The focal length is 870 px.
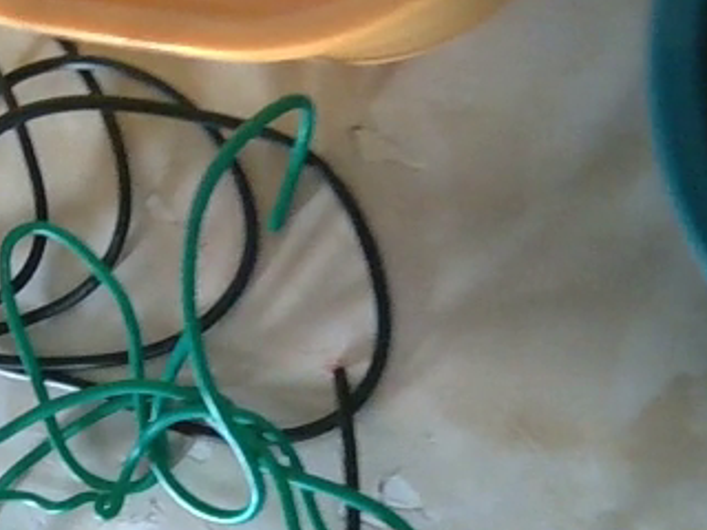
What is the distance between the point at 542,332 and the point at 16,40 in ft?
0.47

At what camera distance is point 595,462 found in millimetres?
172

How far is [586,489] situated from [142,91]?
0.421ft

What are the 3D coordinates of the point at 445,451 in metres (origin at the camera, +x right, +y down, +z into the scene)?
(0.018, 0.038, 0.180)

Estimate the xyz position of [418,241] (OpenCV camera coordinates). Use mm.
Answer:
(13, -5, 181)

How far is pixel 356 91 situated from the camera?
0.18 meters

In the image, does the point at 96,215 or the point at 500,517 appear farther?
the point at 96,215

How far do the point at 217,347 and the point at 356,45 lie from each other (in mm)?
92

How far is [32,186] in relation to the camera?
206 millimetres

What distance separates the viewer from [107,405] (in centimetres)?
19.9

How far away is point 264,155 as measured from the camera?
7.49 inches

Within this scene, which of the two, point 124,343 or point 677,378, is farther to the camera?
point 124,343

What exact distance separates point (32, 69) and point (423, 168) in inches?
3.89

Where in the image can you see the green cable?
[153,422]

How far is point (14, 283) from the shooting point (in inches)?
8.10

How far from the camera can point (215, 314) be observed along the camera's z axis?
0.629 feet

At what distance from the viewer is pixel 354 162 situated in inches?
7.28

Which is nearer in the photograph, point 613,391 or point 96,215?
point 613,391
